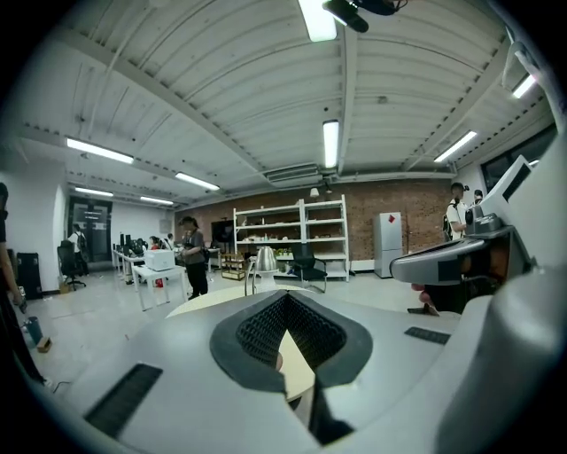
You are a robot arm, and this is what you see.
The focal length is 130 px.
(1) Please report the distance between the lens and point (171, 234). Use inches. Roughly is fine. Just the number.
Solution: 161
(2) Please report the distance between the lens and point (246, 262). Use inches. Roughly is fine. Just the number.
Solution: 141
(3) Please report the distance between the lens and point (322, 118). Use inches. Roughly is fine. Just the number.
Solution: 64
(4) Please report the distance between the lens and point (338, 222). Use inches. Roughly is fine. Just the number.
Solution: 119
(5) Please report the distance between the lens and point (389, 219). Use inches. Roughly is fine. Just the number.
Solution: 100
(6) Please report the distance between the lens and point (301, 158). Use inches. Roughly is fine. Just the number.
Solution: 110
